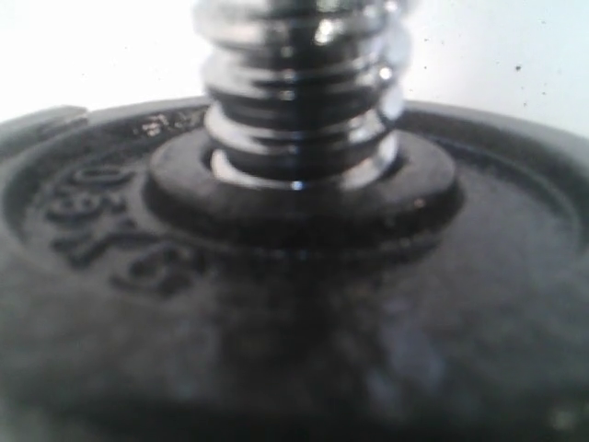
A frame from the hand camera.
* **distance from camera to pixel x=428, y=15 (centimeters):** 17.3
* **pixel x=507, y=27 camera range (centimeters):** 17.2
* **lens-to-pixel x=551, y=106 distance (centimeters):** 17.7
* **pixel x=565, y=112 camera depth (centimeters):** 17.7
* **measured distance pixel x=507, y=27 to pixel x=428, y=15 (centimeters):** 3.0
